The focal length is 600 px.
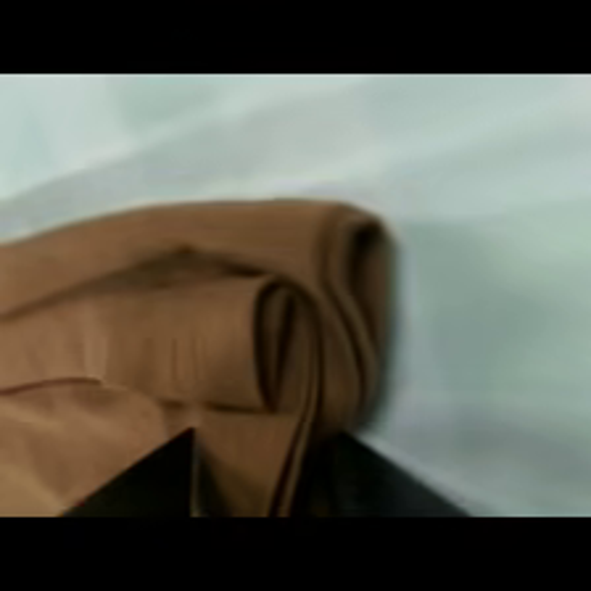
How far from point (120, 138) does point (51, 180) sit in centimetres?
4.5

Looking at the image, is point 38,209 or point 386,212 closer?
point 386,212

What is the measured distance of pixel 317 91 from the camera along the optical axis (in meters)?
0.14

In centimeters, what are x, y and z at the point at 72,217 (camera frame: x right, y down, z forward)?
(-6.6, -4.0, 21.6)

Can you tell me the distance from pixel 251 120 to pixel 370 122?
0.106 ft

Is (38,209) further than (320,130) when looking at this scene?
Yes

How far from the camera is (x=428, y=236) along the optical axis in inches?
5.27

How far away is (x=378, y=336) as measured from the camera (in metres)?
0.15

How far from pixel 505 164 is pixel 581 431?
0.06 meters

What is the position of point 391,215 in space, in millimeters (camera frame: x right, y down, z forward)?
(31, -26, 137)

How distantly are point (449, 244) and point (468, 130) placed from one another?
2.4cm

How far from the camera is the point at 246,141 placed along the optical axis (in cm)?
15.4

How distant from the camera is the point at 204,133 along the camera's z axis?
161 mm

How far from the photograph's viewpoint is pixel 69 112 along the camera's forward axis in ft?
0.63

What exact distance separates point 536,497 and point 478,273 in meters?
0.06

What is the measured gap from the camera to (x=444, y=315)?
0.14 m

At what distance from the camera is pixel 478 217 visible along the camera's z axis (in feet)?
0.41

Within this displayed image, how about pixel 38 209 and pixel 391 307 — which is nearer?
pixel 391 307

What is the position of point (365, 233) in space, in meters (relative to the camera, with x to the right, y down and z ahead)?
(0.025, -0.022, 0.138)

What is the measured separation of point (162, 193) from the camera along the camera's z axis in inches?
7.15

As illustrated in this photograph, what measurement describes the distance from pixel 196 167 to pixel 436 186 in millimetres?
70
